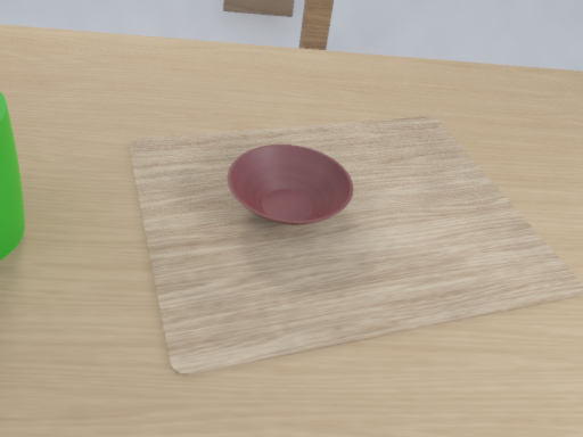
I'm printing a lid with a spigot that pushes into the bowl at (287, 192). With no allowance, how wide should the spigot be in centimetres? ~9.1 cm
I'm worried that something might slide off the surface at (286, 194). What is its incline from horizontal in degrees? ~2 deg
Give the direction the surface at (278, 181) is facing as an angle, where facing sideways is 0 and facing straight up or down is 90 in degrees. ~50 deg
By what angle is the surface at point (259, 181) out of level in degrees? ~41 deg
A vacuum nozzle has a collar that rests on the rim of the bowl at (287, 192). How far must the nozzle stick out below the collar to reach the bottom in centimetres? ~2.4 cm
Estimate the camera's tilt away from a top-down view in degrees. ~49 deg
